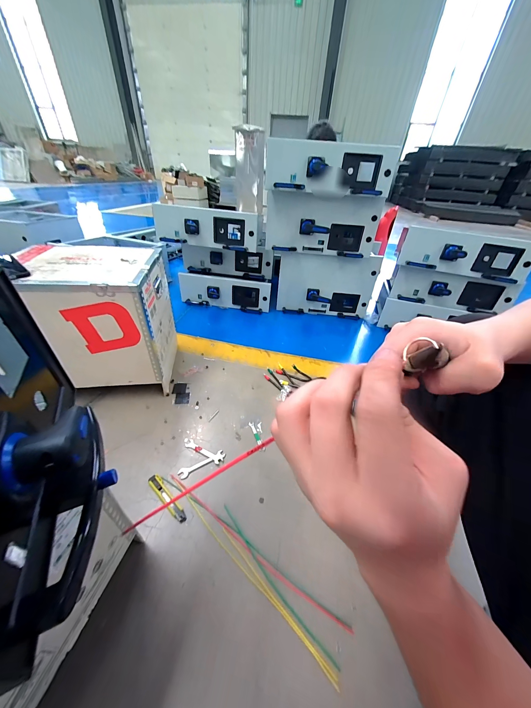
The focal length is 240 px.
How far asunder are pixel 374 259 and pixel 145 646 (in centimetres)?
166.5

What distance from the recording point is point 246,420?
90.8 centimetres

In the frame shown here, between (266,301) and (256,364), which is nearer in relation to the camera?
(256,364)

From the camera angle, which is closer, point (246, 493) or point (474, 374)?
point (474, 374)

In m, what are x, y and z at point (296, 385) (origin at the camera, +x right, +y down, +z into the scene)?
(0.136, 0.137, 1.058)

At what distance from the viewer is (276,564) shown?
0.596m

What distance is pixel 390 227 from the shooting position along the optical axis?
192.9 cm

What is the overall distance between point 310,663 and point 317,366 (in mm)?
921

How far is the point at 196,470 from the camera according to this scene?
0.749 m

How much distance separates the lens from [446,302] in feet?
4.415

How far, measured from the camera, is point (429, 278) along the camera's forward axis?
1.315 metres

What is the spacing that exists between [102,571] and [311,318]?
1464 mm

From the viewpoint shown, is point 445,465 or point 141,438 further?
point 141,438

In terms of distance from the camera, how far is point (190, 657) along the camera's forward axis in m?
0.472

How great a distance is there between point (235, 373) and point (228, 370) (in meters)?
0.039

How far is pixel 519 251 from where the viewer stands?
3.645 feet

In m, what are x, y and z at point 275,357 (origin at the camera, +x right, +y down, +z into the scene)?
(0.051, 0.020, 1.219)

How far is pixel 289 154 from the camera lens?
1.071 metres

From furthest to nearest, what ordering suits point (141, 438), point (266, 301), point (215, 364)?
point (266, 301) > point (215, 364) > point (141, 438)

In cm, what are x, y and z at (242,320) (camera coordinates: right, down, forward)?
(-15.2, -21.9, 159.1)

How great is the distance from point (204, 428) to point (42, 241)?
6.328 feet

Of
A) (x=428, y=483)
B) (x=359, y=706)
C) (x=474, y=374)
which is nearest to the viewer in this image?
(x=428, y=483)

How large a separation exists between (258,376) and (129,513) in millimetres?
650
